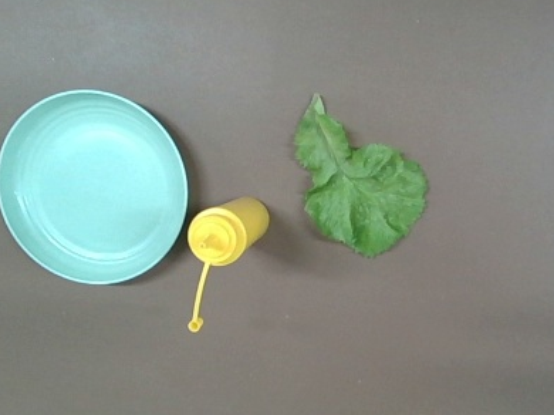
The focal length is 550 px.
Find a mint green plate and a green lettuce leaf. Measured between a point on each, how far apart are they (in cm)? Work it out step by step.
Mint green plate: at (91, 181), depth ≈ 57.6 cm
Green lettuce leaf: at (365, 195), depth ≈ 56.4 cm
Offset in the image plane ≈ 28.8 cm
Depth offset = 57.6 - 56.4 = 1.2 cm
Straight-line distance = √(offset in the image plane² + depth offset²) = √(28.8² + 1.2²) = 28.8 cm
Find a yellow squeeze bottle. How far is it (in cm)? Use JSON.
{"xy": [223, 230], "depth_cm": 43.2}
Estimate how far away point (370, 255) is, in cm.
57.8
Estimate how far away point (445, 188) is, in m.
0.570
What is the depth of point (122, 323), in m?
0.606
